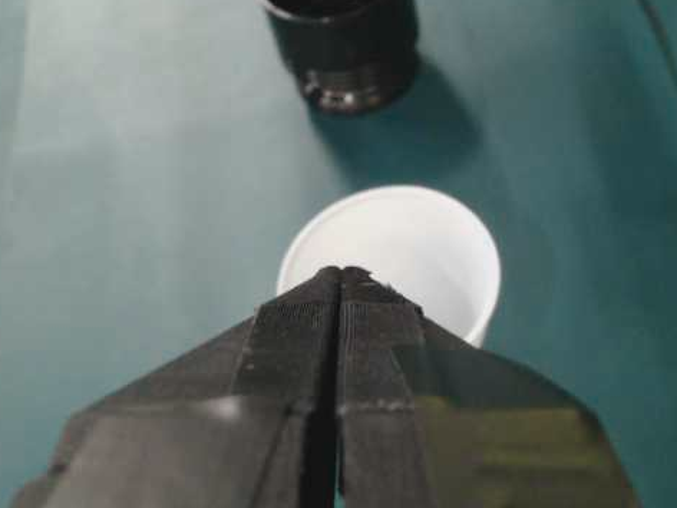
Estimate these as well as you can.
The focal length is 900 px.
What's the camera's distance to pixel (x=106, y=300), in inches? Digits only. 16.7
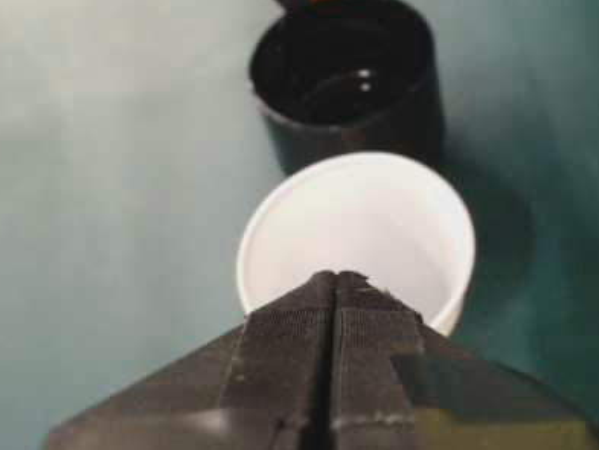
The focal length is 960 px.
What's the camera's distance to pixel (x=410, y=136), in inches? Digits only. 14.4
